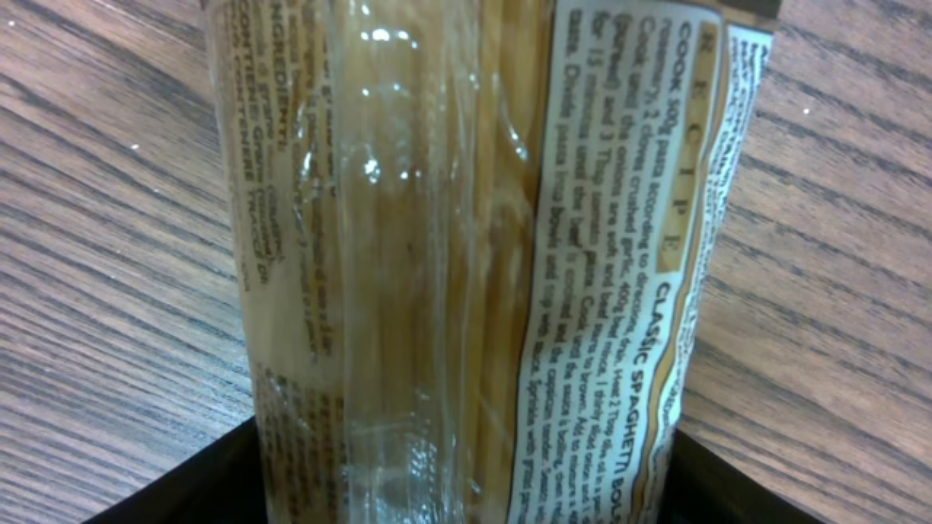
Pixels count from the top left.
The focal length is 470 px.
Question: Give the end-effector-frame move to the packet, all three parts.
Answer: Right: 0.3 cm, then up: 5.9 cm, then back: 1.0 cm.

